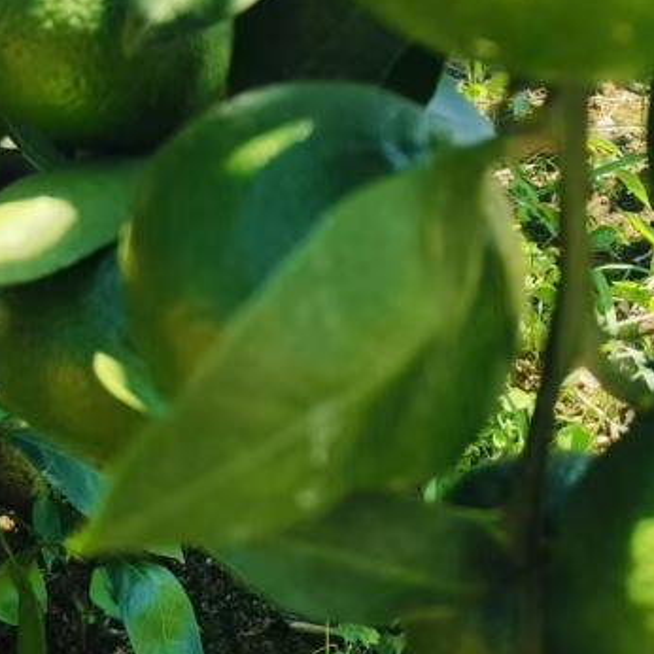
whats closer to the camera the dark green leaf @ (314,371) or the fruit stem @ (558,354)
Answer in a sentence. I'd say the dark green leaf.
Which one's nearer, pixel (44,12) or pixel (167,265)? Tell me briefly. Pixel (167,265), by the look of it.
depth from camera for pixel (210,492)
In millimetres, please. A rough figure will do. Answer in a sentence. It's roughly 224 mm from the lens.
